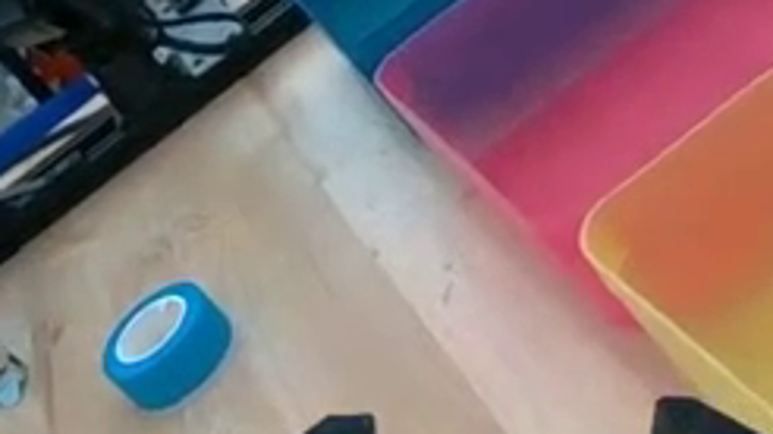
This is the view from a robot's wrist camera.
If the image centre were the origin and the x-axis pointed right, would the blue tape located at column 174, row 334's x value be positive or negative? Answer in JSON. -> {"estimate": "negative"}
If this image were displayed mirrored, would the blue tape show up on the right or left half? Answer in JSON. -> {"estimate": "right"}
